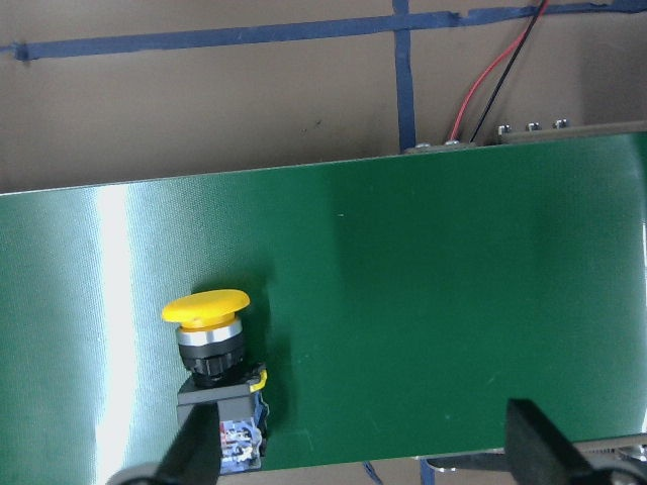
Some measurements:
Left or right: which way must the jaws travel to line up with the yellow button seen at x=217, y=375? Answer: Should be left.
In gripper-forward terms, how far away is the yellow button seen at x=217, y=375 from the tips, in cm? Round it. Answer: Close to 5cm.
